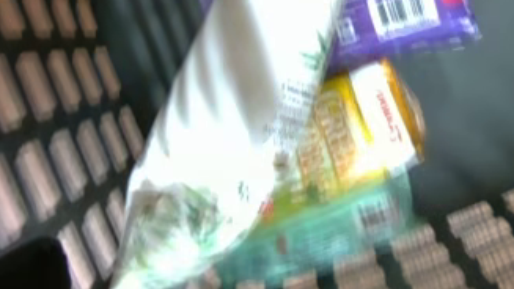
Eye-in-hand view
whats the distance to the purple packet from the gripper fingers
about 0.179 m
